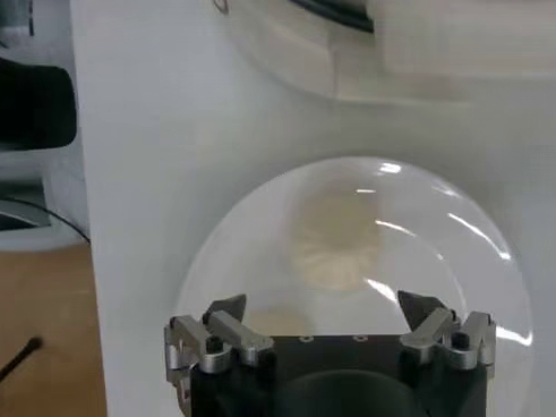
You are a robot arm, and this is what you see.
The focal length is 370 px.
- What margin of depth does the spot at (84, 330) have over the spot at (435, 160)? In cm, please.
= 71.9
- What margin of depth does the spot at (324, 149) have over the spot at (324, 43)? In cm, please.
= 12.5
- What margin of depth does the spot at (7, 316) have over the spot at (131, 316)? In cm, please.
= 72.6
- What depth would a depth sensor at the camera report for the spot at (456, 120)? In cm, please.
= 33.6
